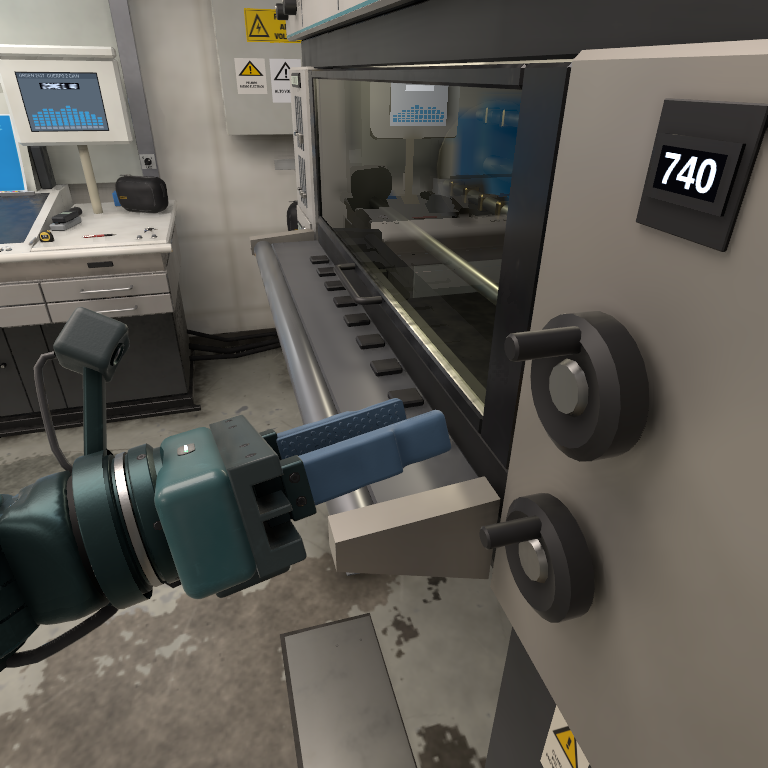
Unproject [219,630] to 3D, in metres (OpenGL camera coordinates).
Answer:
(-0.551, -0.826, -1.820)

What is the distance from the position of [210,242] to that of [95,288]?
3.646ft

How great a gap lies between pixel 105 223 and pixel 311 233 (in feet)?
5.65

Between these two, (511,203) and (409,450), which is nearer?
(409,450)

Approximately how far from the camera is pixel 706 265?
259mm

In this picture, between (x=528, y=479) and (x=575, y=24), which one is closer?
(x=575, y=24)

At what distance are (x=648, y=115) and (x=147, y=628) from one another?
80.36 inches

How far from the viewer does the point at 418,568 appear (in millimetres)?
530

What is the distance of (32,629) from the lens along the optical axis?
222 millimetres

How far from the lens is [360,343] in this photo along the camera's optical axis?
843 mm

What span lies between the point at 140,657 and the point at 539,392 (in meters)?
1.85

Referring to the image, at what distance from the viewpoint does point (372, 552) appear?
0.50m

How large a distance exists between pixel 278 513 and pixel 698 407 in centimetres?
21.3

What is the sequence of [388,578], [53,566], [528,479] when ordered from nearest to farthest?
[53,566]
[528,479]
[388,578]

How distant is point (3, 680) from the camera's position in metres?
1.66

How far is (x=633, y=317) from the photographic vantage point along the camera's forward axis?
0.31 meters

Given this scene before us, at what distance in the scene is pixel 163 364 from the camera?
9.555ft

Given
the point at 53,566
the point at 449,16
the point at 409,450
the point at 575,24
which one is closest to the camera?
the point at 53,566

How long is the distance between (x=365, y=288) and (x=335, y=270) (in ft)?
0.21

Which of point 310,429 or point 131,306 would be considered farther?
point 131,306

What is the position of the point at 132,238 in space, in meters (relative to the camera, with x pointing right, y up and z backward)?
(-1.101, 0.637, -2.377)

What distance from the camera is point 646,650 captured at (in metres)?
0.34

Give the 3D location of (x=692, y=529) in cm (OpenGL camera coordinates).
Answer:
(16.4, -7.7, -28.9)
